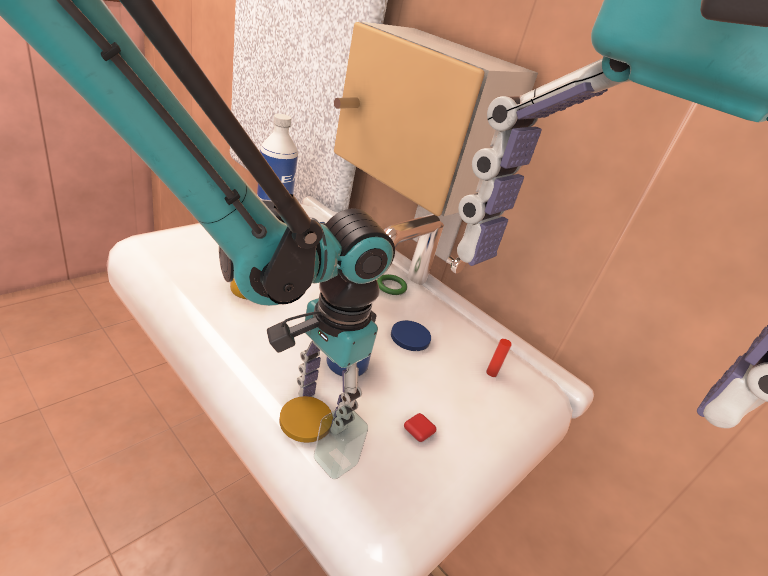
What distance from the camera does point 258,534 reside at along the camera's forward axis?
4.755 feet

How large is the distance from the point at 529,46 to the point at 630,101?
20.2cm

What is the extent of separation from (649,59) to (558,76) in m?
0.745

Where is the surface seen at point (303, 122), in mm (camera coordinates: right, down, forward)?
(-196, -403, 1200)

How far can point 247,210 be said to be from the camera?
0.420 meters

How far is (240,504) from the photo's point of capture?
1512 mm

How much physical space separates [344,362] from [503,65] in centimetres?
58.2

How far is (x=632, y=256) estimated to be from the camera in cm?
82.0

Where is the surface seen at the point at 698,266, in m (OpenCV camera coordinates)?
(0.482, -0.033, 0.755)

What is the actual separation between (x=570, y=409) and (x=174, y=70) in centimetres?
78.5

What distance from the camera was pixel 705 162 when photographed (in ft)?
2.337

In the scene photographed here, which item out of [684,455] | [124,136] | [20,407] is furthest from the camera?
[20,407]

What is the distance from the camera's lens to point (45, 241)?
79.60 inches

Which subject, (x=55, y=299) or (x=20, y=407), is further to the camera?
(x=55, y=299)

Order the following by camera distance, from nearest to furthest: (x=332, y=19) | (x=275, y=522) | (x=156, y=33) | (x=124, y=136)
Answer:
(x=156, y=33) → (x=124, y=136) → (x=332, y=19) → (x=275, y=522)

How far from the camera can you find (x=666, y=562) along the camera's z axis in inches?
36.40

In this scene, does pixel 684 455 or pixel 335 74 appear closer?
pixel 684 455

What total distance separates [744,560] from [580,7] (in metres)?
0.945

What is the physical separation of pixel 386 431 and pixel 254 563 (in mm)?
969

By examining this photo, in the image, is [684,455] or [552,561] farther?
[552,561]

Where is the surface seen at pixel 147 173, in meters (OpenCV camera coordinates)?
(-1.040, -0.503, 2.165)

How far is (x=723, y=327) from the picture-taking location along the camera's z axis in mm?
753

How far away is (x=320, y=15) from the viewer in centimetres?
106.2
